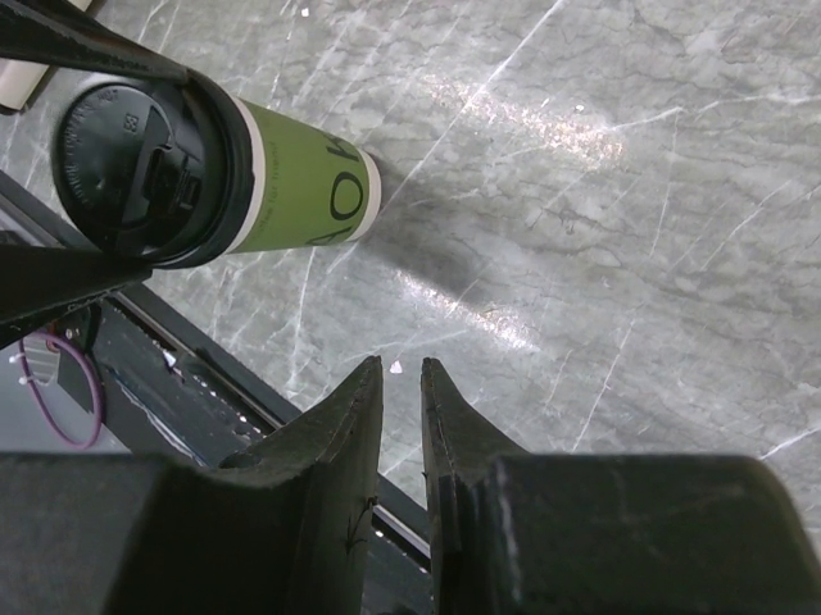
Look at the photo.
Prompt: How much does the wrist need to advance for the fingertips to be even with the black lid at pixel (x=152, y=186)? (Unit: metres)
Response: The black lid at pixel (x=152, y=186): 0.086 m.

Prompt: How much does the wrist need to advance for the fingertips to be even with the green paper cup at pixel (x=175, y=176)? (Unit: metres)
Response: The green paper cup at pixel (x=175, y=176): 0.085 m.

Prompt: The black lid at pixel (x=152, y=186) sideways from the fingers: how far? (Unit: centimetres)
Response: Just about 10.5 cm to the left.

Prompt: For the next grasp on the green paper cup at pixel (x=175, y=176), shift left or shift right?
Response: Pretty sure it's left.

